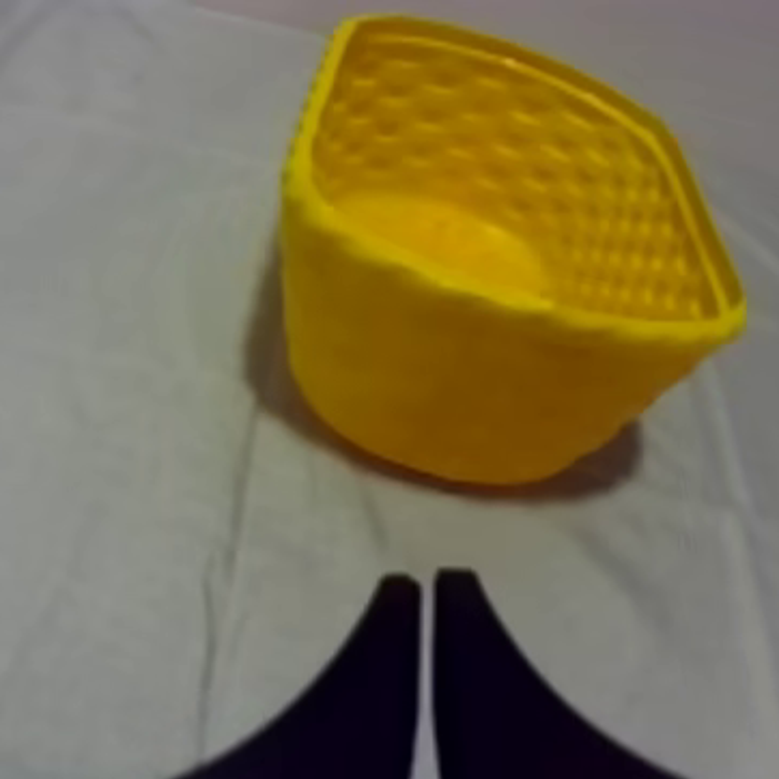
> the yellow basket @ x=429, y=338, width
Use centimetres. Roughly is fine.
15 cm
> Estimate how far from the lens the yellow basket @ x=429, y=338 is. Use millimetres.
255 mm
